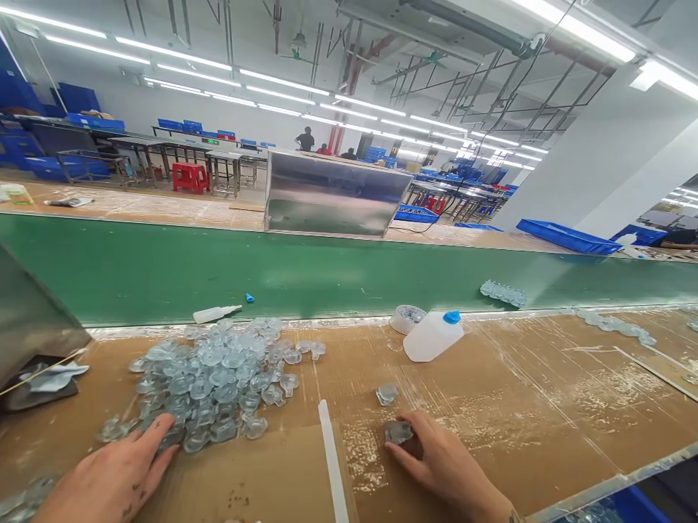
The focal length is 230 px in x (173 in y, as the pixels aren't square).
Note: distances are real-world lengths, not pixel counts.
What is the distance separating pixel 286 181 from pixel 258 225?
307mm

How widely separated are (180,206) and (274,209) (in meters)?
0.520

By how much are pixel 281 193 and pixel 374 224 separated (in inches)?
18.15

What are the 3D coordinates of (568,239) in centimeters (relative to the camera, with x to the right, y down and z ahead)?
(187.9, -25.1, 207.1)

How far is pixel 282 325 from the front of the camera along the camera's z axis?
1.667 feet

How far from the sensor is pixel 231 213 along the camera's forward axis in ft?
3.594

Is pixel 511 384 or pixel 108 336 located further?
pixel 511 384

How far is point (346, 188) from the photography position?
93.9 cm

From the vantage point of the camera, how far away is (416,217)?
258.9 cm

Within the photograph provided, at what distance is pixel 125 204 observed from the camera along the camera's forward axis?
94.7 cm

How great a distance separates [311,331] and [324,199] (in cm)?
71.6

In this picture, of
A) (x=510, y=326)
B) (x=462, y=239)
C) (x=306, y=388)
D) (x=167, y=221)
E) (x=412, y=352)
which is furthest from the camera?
(x=462, y=239)

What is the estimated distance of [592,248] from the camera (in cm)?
204.0

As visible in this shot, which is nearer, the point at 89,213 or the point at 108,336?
the point at 108,336

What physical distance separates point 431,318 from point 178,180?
13.927 ft

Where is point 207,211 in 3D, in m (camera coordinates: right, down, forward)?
(-0.682, -0.318, 1.058)

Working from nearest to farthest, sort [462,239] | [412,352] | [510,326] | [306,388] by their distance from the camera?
1. [306,388]
2. [412,352]
3. [510,326]
4. [462,239]

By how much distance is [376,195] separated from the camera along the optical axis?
3.291ft

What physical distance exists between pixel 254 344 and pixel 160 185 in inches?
172.17

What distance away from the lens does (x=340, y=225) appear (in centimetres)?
106.9

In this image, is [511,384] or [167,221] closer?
[511,384]

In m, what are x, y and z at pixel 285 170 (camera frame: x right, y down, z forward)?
(-0.240, -0.452, 0.843)

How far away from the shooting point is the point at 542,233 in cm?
217.7
